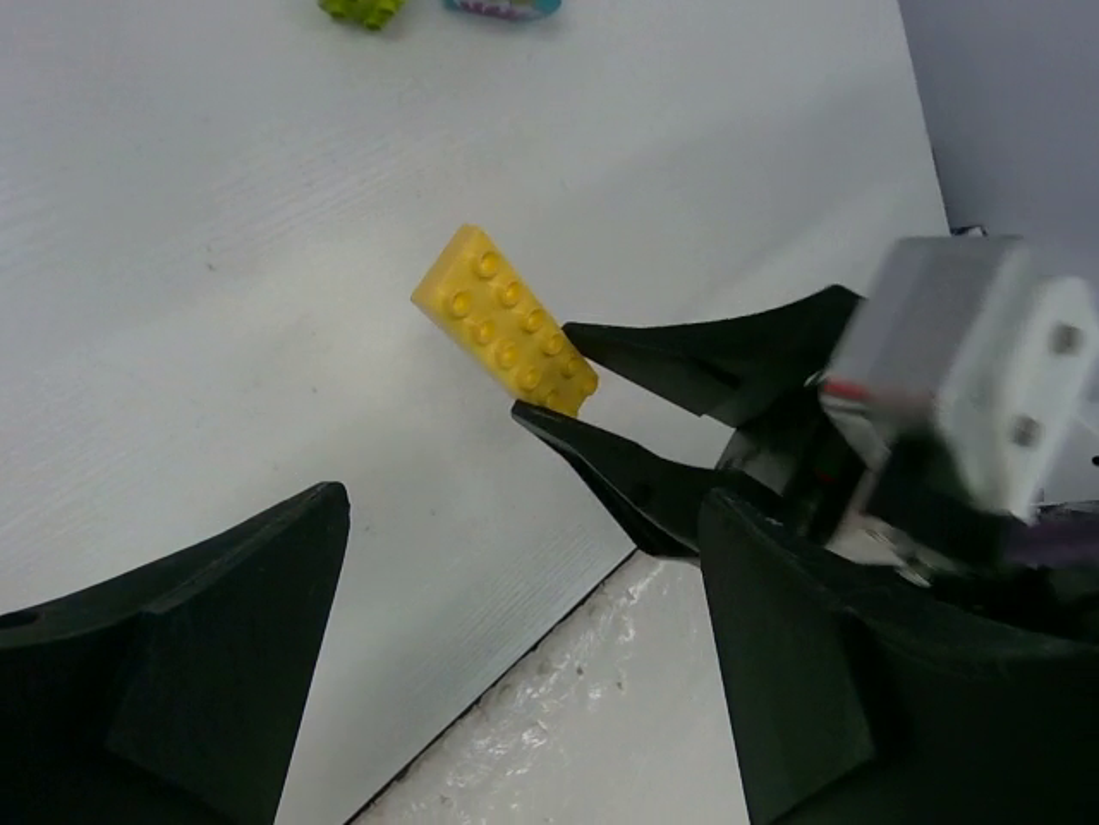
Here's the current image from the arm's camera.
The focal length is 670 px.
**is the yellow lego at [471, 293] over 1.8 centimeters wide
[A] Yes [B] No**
[A]

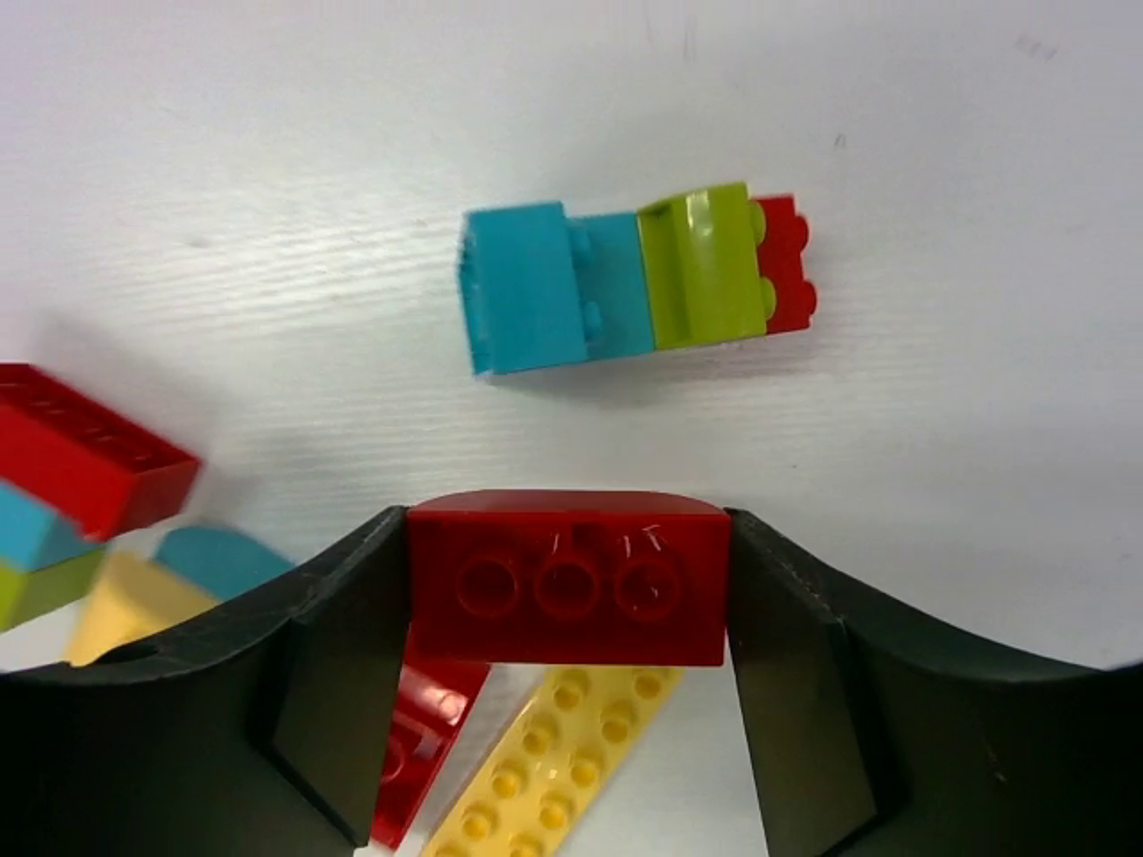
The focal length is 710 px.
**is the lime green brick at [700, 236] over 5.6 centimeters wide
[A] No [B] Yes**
[A]

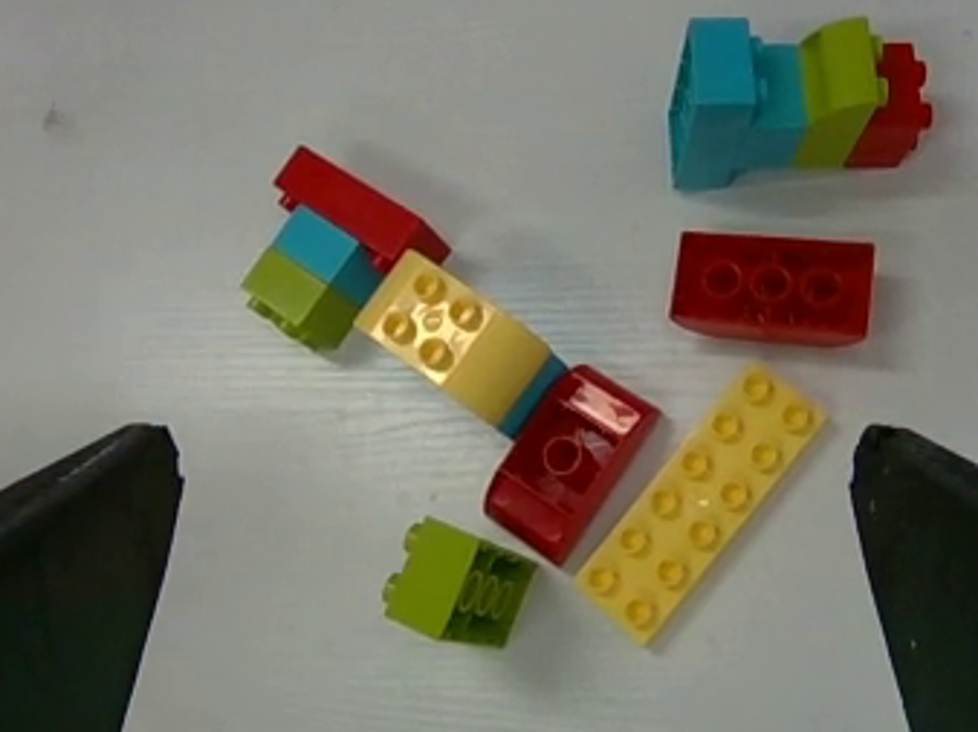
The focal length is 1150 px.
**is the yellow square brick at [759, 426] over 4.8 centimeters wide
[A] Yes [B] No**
[B]

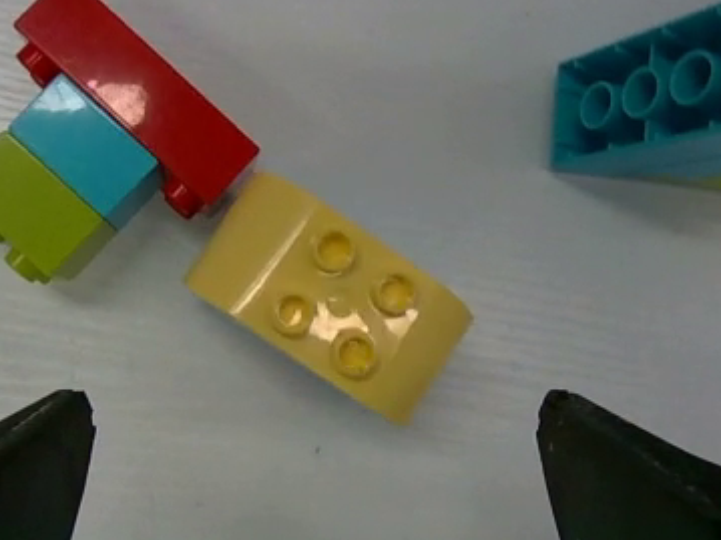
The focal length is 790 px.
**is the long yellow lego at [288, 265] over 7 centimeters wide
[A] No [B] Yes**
[A]

